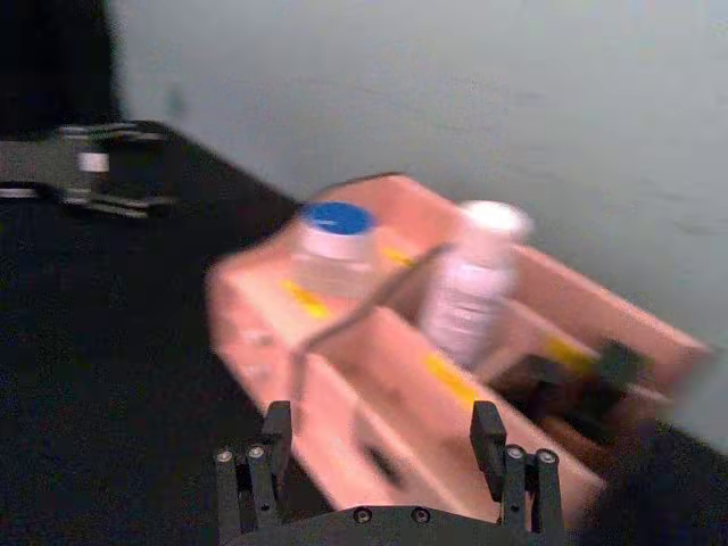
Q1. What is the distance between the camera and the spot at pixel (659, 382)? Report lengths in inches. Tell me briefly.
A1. Maybe 11.2in.

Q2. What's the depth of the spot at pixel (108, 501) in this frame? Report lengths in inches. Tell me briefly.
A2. The spot at pixel (108, 501) sits about 11.1in away.

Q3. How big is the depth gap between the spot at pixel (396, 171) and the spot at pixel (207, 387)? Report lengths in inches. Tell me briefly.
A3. The gap is 5.7in.

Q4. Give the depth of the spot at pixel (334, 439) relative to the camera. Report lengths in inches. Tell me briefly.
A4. Maybe 11.3in.

